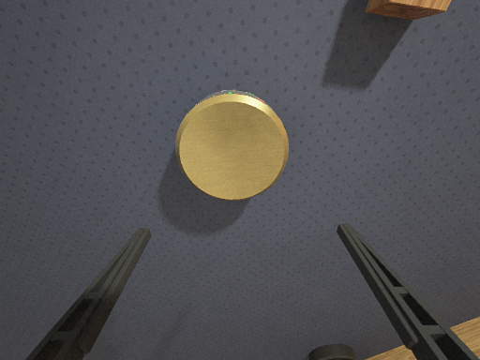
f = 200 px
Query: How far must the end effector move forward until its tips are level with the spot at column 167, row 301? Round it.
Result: 11 centimeters
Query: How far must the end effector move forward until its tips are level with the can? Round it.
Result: 7 centimeters
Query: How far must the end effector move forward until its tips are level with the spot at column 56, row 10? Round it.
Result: 10 centimeters
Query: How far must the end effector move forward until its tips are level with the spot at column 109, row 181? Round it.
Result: 11 centimeters
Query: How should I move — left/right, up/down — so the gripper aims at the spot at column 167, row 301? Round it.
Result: 11 centimeters to the left, then 25 centimeters down
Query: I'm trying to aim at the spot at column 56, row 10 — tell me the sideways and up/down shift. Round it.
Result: 12 centimeters to the left, then 9 centimeters up
